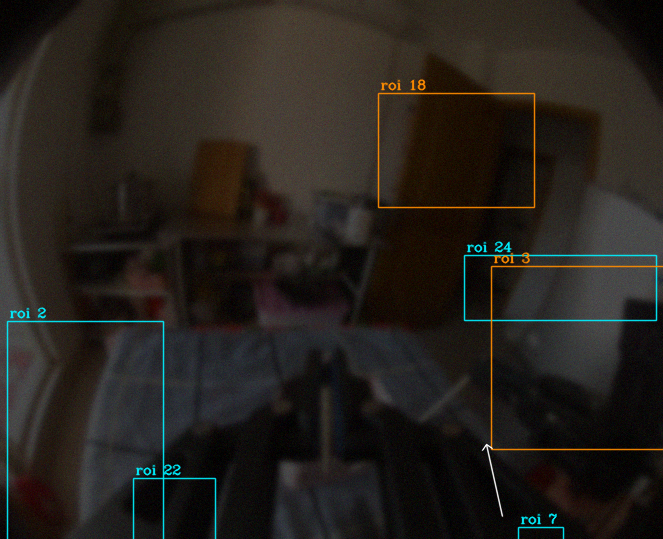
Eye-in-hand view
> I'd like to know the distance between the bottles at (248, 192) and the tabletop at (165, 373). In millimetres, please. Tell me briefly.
Roughly 1228 mm.
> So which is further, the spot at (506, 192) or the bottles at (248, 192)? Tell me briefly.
That's the spot at (506, 192).
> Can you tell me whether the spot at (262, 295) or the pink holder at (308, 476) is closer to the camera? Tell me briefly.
Going with the pink holder at (308, 476).
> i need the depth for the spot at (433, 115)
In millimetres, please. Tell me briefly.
About 1127 mm from the camera.
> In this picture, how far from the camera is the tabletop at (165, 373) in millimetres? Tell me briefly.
It's 414 mm away.
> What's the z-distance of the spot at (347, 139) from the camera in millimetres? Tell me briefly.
Roughly 1432 mm from the viewpoint.
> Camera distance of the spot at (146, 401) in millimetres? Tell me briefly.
344 mm or so.
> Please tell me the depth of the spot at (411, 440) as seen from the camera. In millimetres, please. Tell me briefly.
63 mm from the camera.
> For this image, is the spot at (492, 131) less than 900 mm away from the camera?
no
